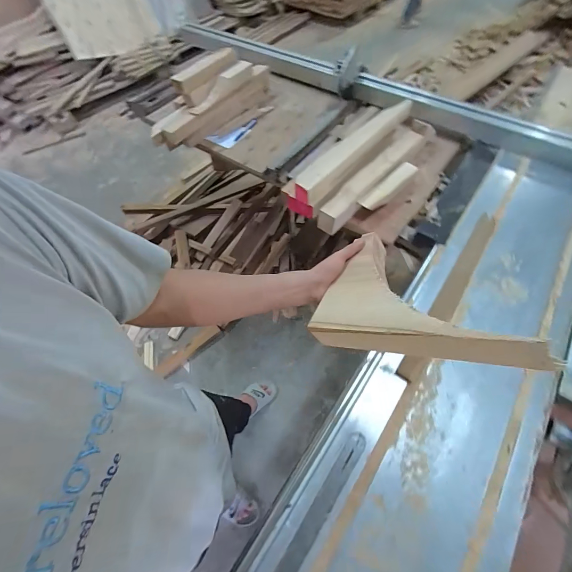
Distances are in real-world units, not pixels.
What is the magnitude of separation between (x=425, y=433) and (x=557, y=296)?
0.466m

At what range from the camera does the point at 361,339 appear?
398mm

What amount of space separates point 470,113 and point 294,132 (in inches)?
24.32

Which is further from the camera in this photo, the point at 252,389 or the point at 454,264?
the point at 252,389

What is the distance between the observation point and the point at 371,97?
112.3cm

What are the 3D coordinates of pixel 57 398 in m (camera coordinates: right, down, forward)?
(-0.149, 0.073, 0.195)

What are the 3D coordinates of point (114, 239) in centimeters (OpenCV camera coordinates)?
(-17.1, -4.6, 29.7)

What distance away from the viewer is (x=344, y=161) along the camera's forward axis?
86.5 centimetres

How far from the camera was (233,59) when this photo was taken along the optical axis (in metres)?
1.124

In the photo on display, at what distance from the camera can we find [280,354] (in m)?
1.476

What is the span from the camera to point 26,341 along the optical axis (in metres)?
0.189

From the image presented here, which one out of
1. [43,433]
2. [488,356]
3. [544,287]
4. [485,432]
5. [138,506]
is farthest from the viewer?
[544,287]

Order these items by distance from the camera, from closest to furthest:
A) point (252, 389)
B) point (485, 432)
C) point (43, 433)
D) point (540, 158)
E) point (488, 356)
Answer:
point (43, 433) < point (488, 356) < point (485, 432) < point (540, 158) < point (252, 389)

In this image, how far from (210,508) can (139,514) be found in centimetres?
17.8

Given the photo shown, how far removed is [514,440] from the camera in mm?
524

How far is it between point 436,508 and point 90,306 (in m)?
0.561

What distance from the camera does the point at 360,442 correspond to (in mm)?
519

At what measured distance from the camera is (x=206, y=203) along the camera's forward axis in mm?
1789

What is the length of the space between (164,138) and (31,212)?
0.917m

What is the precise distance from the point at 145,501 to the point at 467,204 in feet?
3.087

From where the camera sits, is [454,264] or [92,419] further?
[454,264]

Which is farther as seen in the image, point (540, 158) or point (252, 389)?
point (252, 389)

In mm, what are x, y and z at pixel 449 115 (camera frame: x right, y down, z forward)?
(576, -600, 1052)
